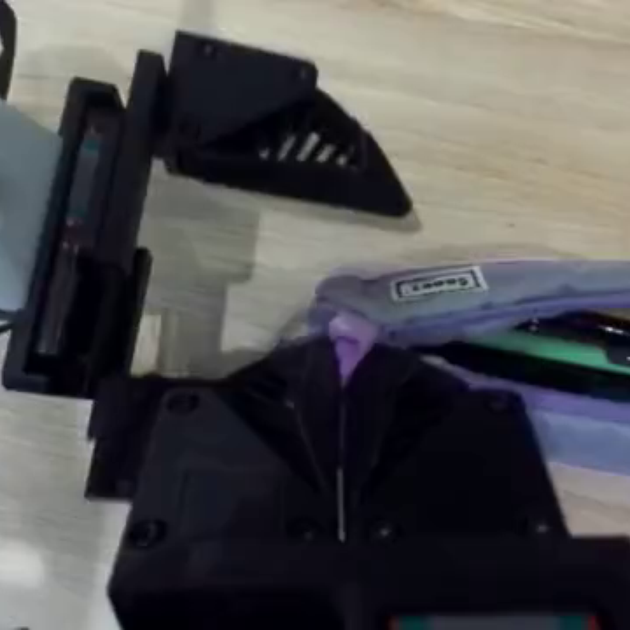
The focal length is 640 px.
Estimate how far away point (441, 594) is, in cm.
9.8
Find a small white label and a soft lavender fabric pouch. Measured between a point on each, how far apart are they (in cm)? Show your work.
Small white label: pixel (452, 280), depth ≈ 25.3 cm
Soft lavender fabric pouch: pixel (424, 307), depth ≈ 23.4 cm
Offset across the image ≈ 1.7 cm
Depth offset = 25.3 - 23.4 = 1.9 cm
Distance = √(offset across the image² + depth offset²) = √(1.7² + 1.9²) = 2.5 cm
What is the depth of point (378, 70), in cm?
33.9
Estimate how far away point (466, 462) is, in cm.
12.9
